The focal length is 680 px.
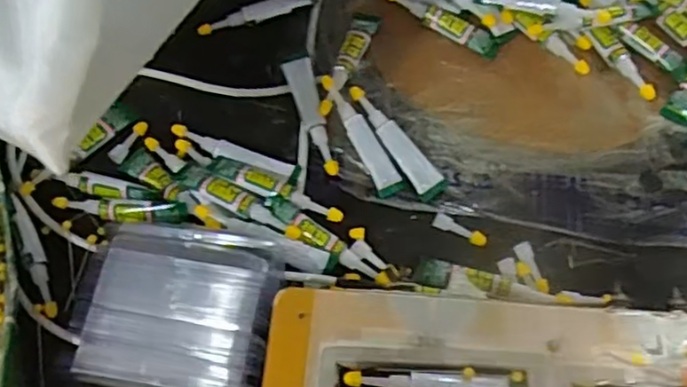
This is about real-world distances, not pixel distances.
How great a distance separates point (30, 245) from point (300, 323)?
6.78 inches

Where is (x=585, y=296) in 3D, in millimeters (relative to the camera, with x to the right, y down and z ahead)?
(132, 56, 373)

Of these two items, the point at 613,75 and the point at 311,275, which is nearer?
the point at 311,275

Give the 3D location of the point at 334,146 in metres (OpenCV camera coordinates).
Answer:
(-0.006, -0.030, 0.426)

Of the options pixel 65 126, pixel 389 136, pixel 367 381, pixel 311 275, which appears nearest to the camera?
pixel 65 126

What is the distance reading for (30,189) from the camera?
41.5cm

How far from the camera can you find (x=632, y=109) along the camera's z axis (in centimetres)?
43.1

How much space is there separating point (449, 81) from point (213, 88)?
0.153 m

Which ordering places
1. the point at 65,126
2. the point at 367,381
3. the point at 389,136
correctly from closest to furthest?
the point at 65,126 < the point at 367,381 < the point at 389,136

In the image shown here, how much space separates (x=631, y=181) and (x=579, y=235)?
0.167 feet

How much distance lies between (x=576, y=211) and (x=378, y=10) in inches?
7.36

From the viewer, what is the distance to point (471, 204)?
0.411 m

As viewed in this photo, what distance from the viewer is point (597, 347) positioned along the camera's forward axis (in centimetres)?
33.2

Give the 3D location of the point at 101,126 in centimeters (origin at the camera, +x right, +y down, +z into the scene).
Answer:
(-15.5, -4.3, 43.7)

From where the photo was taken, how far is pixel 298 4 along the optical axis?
480 millimetres

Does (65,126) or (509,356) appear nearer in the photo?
(65,126)

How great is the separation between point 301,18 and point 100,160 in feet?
0.550

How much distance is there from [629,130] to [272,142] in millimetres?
223

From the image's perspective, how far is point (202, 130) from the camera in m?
0.432

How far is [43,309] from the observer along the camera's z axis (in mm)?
382

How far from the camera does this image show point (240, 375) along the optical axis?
353mm

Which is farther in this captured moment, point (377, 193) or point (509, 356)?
point (377, 193)

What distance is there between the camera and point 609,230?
0.401 metres
